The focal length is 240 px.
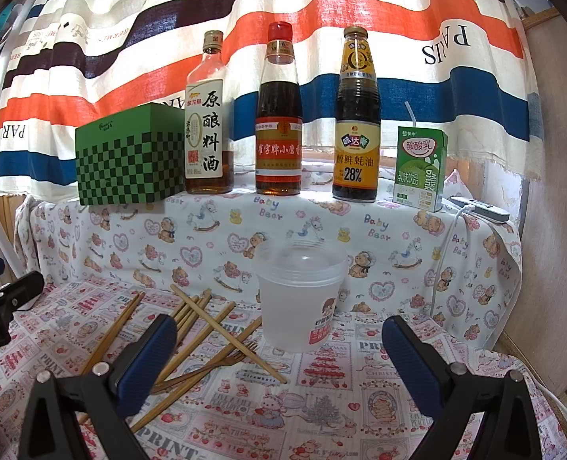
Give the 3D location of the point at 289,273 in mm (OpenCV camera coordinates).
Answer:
(5, 37, 203)

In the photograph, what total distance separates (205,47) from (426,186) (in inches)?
14.17

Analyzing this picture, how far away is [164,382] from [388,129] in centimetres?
41.3

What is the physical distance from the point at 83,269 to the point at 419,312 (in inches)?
23.34

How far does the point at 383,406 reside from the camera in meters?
0.16

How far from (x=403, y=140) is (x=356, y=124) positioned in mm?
75

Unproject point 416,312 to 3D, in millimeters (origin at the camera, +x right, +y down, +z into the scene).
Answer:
(194, 116, 298)

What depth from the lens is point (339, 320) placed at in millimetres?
290

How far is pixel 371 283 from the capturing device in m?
0.30

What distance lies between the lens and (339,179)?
29.0 cm

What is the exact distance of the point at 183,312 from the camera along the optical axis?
0.28 meters

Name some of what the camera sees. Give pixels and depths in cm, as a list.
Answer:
- translucent plastic cup [300,295]: 20.5 cm
- small green drink carton [420,169]: 27.0 cm
- tabletop [361,434]: 13.2 cm
- small wooden fork [231,359]: 21.6 cm
- chopsticks [202,335]: 24.4 cm

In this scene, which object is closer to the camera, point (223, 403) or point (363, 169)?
point (223, 403)

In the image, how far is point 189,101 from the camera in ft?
0.94

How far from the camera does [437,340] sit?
0.22 metres

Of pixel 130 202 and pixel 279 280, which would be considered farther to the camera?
pixel 130 202

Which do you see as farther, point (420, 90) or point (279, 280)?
point (420, 90)

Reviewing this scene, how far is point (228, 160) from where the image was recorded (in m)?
0.32
